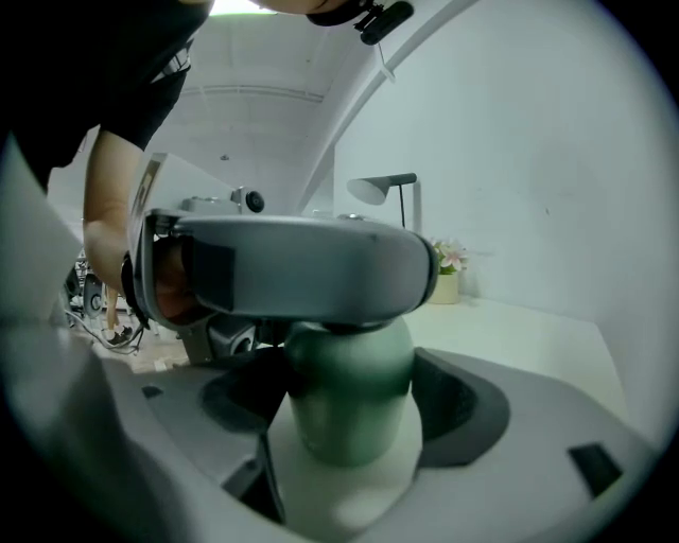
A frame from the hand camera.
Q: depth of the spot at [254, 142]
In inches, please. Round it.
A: 108
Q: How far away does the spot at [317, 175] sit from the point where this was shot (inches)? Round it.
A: 91
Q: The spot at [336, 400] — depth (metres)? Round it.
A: 0.06
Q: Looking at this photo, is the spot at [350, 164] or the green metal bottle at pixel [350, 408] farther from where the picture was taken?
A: spot at [350, 164]
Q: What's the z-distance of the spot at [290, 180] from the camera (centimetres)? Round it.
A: 440
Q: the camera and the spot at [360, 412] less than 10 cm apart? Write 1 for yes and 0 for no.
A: 1
